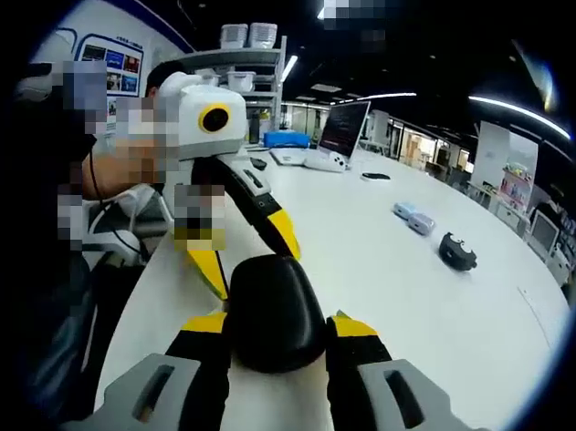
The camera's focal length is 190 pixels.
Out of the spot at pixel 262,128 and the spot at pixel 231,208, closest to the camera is the spot at pixel 231,208.
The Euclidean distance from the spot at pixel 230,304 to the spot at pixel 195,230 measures 6 centimetres.
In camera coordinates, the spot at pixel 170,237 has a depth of 21 centimetres.
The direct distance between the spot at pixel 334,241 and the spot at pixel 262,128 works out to 198 centimetres.
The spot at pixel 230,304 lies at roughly 11 centimetres from the camera.
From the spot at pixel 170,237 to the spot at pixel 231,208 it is 11 centimetres.
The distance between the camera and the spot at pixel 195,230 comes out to 13 centimetres.
